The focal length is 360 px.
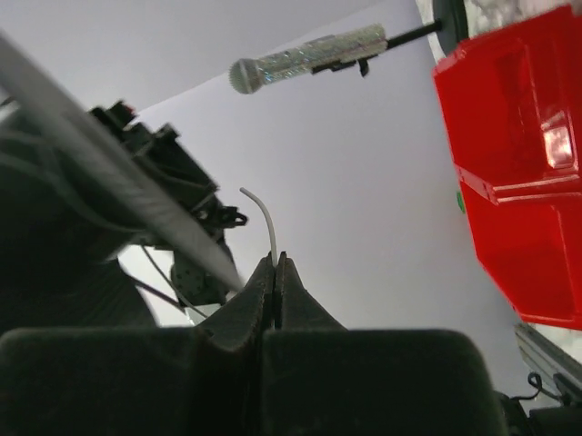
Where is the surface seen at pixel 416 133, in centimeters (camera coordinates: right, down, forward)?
(26.1, -18.5, 75.9)

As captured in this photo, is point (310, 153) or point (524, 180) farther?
point (310, 153)

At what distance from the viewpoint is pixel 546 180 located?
0.260 m

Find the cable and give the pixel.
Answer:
[265,211]

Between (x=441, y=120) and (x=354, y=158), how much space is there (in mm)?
196

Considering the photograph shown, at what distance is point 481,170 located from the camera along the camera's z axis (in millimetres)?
352

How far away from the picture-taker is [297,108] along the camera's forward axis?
0.844 metres

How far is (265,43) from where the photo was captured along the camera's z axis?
84.1cm

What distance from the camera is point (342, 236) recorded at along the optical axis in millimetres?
805

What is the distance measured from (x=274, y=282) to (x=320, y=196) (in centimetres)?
71.6

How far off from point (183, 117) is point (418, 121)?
589mm

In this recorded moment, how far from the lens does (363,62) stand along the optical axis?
0.551 meters

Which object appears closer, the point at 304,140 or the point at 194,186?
the point at 194,186

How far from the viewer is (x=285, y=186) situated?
2.787 ft

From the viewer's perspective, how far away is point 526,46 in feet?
0.788

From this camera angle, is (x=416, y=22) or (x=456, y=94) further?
(x=416, y=22)

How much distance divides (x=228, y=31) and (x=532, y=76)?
26.79 inches

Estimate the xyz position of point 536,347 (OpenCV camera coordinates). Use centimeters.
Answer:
(41.6, 21.8, 60.2)
